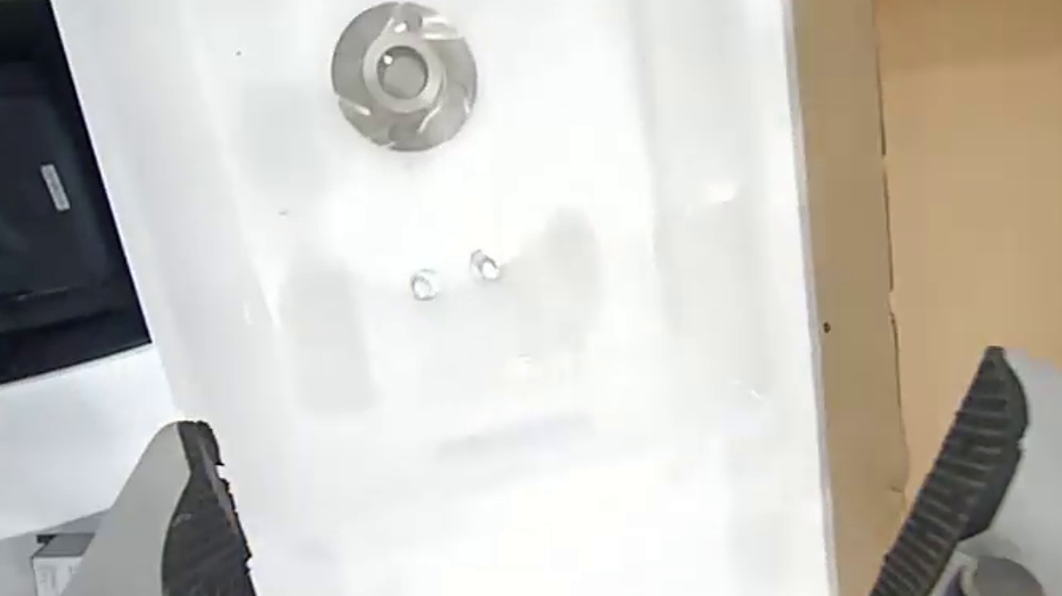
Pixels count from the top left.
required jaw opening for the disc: 2.2 inches
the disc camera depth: 11.5 inches
